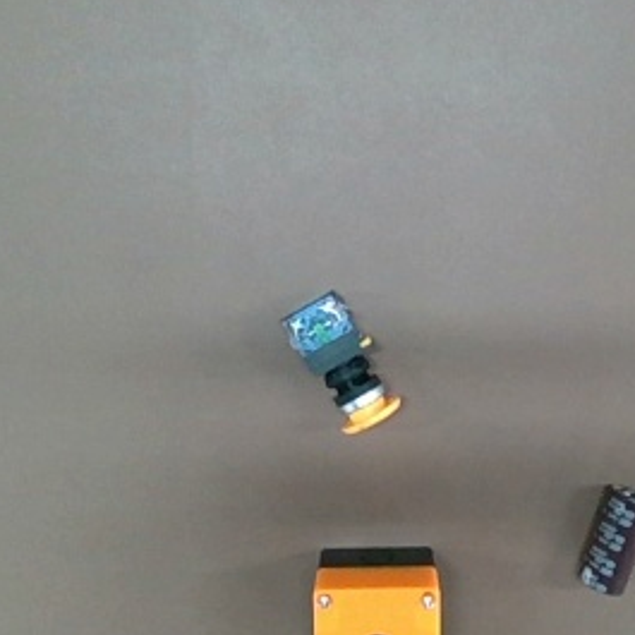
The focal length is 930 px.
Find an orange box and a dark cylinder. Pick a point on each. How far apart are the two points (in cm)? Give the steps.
Orange box: at (379, 602), depth ≈ 52.4 cm
Dark cylinder: at (624, 511), depth ≈ 55.8 cm
Gap in the image plane ≈ 15.3 cm
Depth gap = 55.8 - 52.4 = 3.4 cm
Straight-line distance = √(gap in the image plane² + depth gap²) = √(15.3² + 3.4²) = 15.7 cm
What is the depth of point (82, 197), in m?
0.540
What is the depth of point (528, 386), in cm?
56.5
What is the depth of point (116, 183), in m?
0.539
